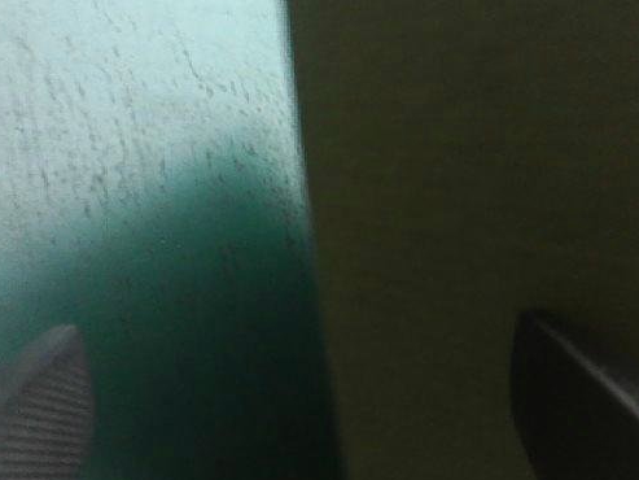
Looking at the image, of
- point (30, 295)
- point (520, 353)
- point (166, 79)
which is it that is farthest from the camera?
point (166, 79)

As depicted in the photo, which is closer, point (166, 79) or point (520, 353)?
point (520, 353)

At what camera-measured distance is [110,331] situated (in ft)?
1.014

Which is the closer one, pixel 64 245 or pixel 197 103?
pixel 64 245

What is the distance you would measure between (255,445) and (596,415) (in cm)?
27.1

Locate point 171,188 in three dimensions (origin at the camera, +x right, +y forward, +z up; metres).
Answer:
(-0.082, 0.352, 0.028)

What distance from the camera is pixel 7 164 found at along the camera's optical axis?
0.982ft

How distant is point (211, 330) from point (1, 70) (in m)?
0.169

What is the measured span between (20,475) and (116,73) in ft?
0.967

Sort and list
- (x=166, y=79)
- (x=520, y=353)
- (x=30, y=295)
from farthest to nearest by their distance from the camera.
1. (x=166, y=79)
2. (x=30, y=295)
3. (x=520, y=353)

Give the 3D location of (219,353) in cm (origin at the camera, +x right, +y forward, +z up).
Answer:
(-5.3, 34.3, -6.0)

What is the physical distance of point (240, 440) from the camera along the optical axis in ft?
1.105

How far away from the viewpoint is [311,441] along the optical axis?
1.194 ft

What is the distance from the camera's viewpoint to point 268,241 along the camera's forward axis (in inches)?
15.13

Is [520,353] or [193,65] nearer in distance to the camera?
[520,353]

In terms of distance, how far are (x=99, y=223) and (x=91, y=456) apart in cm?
10.8

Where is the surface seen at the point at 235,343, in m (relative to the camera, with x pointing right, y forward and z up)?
(-0.046, 0.350, -0.056)

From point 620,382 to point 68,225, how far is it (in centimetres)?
27.3

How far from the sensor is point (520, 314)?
0.120 m

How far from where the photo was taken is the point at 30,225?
0.979 ft

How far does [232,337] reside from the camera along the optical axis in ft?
1.148

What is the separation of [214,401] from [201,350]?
0.026 metres

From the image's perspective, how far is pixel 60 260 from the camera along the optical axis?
0.994 feet
